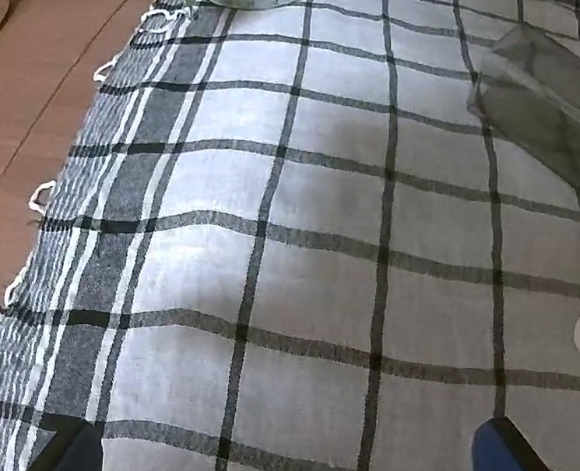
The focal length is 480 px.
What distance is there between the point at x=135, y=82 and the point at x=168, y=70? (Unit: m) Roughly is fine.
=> 0.02
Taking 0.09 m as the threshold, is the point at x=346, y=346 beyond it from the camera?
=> yes
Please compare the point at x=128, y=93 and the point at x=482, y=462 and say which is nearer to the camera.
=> point at x=482, y=462
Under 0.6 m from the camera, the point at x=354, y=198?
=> yes
